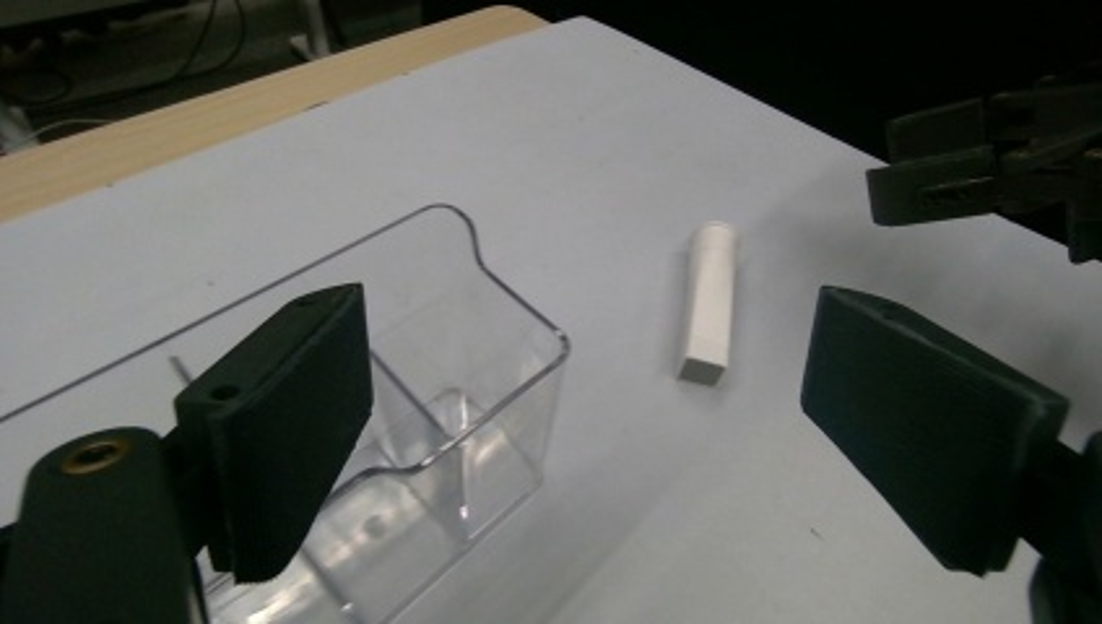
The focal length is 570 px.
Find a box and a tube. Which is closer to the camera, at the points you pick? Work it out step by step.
Box: pixel (430, 430), depth ~ 15.4 cm
Tube: pixel (713, 302), depth ~ 26.8 cm
Comparison: 15.4 < 26.8
Answer: box
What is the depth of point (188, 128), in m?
0.384
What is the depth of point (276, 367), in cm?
7.4
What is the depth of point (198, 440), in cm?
6.7
